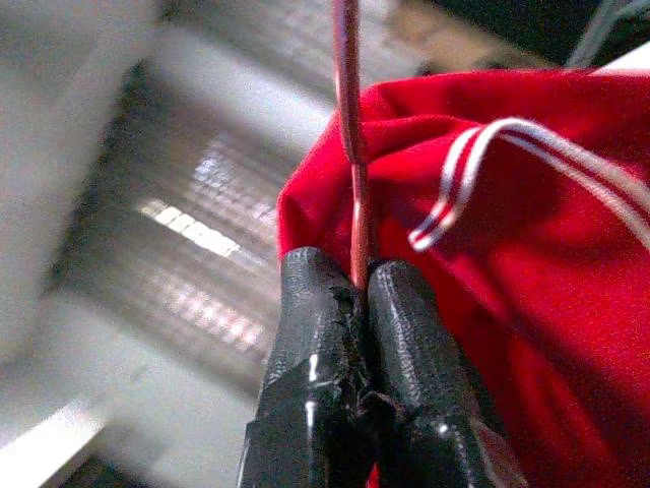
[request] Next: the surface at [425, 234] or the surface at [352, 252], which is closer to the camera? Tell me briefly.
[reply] Closer: the surface at [352, 252]
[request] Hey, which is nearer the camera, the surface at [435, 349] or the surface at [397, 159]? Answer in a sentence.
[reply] The surface at [435, 349] is the nearer one.
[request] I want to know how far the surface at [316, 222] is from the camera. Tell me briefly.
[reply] Approximately 4.6 inches.
